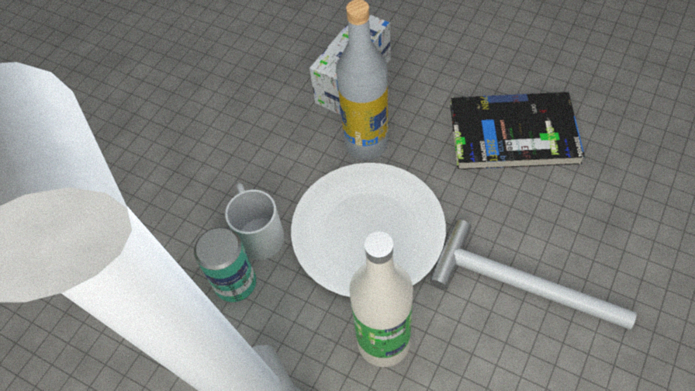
Q1. i need the depth for the mug at pixel (254, 218)
Answer in centimetres.
A1. 104.8

Q2. i need the depth for the surface at (205, 384)
Answer in centimetres.
A2. 56.2

Q3. i need the depth for the hammer at pixel (520, 279)
Answer in centimetres.
A3. 94.7

Q4. i need the depth for the can at pixel (226, 264)
Answer in centimetres.
A4. 88.3

Q5. i need the depth for the plate at pixel (362, 212)
Answer in centimetres.
A5. 104.7

Q6. i need the depth for the surface at (46, 294)
Answer in centimetres.
A6. 32.9

Q7. Pick the nearer of the surface at (58, 155) and the surface at (583, 150).
A7. surface at (58, 155)

